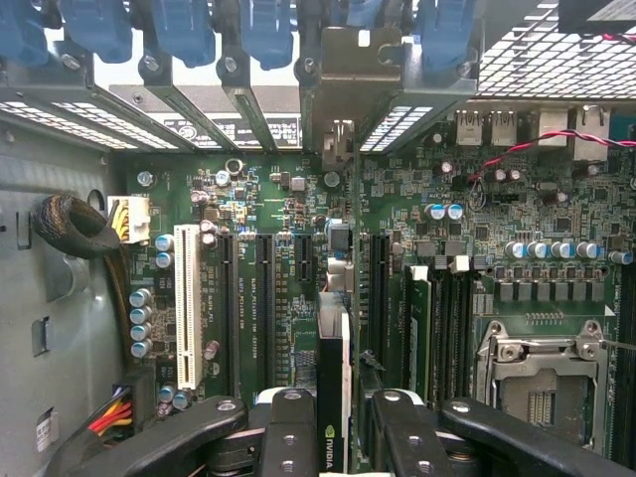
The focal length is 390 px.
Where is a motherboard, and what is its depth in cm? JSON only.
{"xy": [487, 275], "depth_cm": 21.7}
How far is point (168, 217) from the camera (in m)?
0.210
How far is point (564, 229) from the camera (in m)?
0.216
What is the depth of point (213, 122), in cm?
14.9
